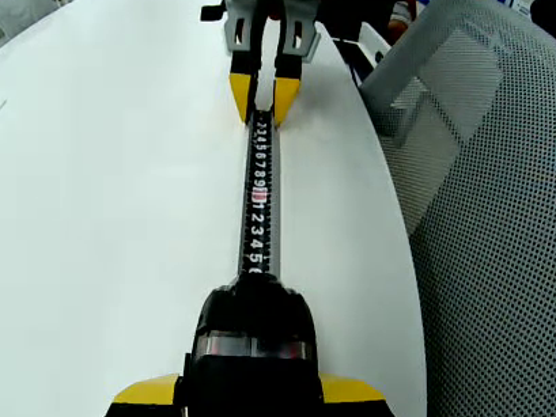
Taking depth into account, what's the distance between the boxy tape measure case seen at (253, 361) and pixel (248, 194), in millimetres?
148 mm

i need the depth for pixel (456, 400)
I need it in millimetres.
137 mm

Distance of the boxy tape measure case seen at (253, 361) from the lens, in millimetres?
79 mm

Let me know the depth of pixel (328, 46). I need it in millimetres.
421 mm

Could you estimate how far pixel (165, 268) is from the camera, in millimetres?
179 mm

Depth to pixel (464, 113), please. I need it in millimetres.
211 mm

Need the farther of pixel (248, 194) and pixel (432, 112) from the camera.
pixel (432, 112)

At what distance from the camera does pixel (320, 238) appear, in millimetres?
204 mm

